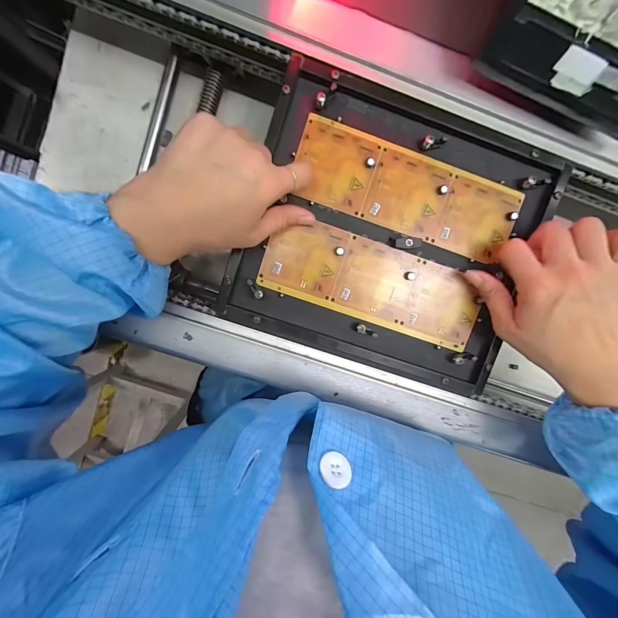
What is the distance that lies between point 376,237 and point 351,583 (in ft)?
0.81

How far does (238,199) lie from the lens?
0.695 ft

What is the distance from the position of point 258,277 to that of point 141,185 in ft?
0.39

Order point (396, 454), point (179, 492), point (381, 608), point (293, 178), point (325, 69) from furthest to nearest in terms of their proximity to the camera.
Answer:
point (325, 69)
point (293, 178)
point (396, 454)
point (179, 492)
point (381, 608)

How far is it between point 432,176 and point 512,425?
0.852ft

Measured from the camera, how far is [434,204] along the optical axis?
0.28m

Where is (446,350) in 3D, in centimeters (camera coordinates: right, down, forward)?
(13.6, 4.1, 29.9)

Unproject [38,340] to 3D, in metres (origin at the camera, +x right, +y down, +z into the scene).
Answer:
(-0.174, 0.021, 0.195)

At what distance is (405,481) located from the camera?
0.619 feet

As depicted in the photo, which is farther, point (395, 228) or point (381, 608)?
point (395, 228)

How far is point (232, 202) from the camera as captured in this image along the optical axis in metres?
0.21

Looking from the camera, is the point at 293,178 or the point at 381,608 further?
the point at 293,178

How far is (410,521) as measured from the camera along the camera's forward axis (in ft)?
0.57

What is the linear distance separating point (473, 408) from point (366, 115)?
29.6 cm

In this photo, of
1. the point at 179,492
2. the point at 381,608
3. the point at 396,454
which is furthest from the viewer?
the point at 396,454

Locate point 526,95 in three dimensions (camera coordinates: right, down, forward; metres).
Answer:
(0.181, -0.178, 0.253)

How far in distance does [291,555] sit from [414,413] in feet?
0.60

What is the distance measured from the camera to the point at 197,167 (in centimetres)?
20.0

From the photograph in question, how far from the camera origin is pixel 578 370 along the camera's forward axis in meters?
0.23

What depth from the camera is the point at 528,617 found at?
15.8 cm

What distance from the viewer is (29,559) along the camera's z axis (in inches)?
6.20

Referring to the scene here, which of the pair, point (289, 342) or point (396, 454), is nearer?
point (396, 454)

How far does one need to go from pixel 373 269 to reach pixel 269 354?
127mm
